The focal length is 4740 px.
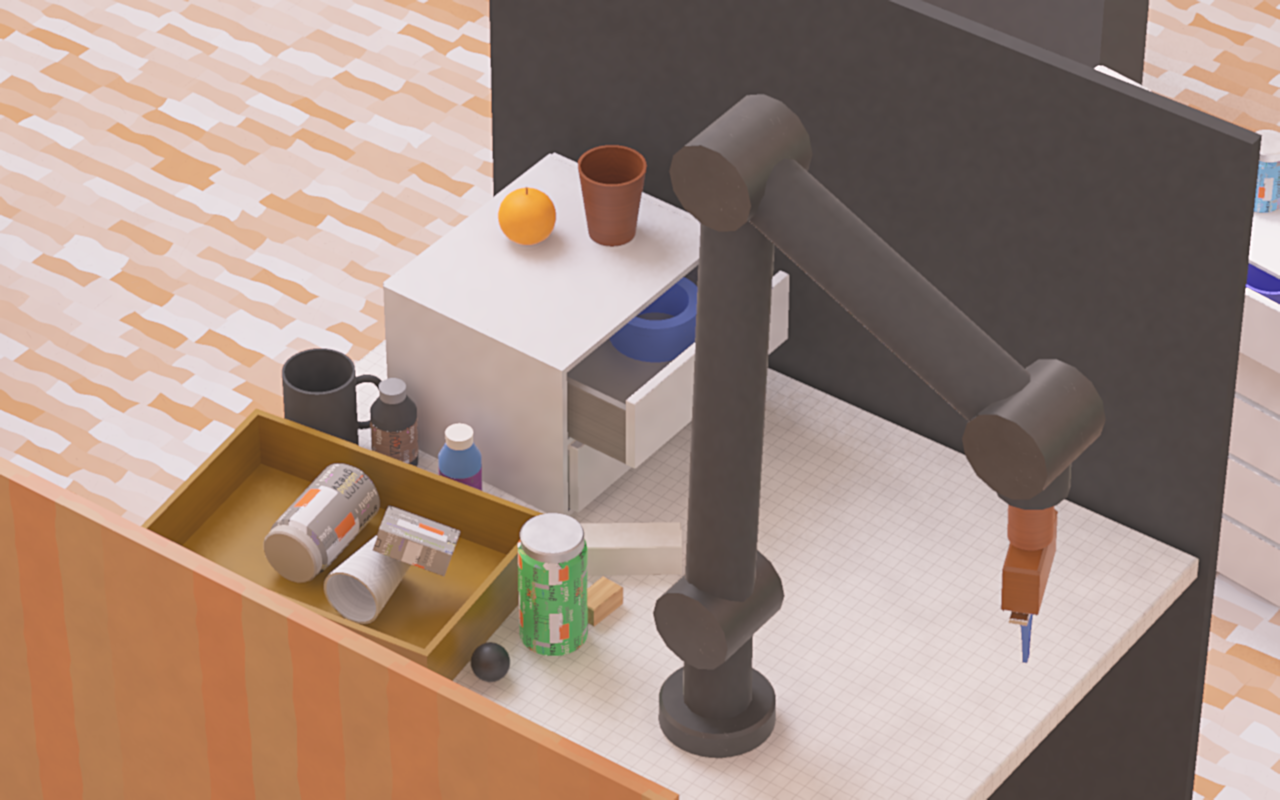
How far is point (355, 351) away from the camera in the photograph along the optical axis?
22.954 ft

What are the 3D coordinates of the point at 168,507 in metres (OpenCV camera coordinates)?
(-0.515, 0.117, 5.180)

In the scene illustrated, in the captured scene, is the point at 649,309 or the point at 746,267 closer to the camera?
the point at 746,267

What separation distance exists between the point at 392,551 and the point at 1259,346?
1.611 metres

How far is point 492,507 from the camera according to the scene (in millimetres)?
5194

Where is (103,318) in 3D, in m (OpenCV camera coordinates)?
(-0.798, -0.121, 7.056)

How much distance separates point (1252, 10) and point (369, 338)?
1.637 meters

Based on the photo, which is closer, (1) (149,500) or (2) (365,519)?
(2) (365,519)

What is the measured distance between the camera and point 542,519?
5.049 m

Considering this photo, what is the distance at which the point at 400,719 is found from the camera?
4.474 meters

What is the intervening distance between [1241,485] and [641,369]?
144.9 centimetres

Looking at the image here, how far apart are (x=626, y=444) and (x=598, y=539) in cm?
11.3

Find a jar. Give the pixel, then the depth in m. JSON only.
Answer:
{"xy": [553, 585], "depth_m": 5.030}

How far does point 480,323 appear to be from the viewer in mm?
5204

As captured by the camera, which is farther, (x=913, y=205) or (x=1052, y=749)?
(x=1052, y=749)

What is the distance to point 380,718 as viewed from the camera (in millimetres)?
4492

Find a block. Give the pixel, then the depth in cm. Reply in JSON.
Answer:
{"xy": [603, 600], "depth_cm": 513.4}

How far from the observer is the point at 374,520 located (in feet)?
17.295

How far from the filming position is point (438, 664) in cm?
502.5
